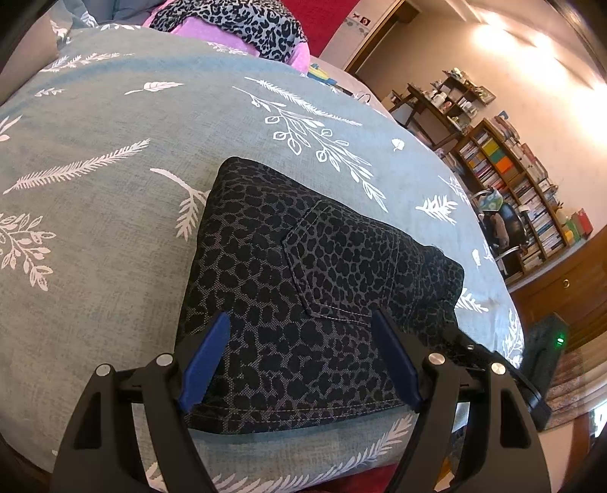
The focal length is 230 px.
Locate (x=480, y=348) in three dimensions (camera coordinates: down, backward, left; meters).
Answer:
(0.094, -0.159, -0.174)

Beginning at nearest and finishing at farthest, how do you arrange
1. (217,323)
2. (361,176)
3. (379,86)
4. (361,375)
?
(217,323) < (361,375) < (361,176) < (379,86)

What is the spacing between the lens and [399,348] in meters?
0.08

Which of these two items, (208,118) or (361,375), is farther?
(208,118)

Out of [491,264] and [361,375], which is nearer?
[361,375]

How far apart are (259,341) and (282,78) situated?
58.5cm

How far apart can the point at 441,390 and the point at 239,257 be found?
128 mm

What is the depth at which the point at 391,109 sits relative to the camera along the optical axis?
286.0 cm

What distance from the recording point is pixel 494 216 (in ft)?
4.04

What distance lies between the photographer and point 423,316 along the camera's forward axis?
20.4cm

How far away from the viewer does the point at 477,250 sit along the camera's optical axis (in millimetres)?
569

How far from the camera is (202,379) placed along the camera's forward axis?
0.07 metres

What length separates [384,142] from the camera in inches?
22.05

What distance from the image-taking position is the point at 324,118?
46.4 cm

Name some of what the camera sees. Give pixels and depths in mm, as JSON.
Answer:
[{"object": "folded pants", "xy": [310, 288], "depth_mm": 158}, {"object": "bed", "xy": [113, 235], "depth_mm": 145}]

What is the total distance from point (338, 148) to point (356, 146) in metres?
0.07

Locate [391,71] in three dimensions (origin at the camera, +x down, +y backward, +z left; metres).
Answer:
(-3.482, -3.270, -1.780)

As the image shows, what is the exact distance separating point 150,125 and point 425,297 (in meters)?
0.38
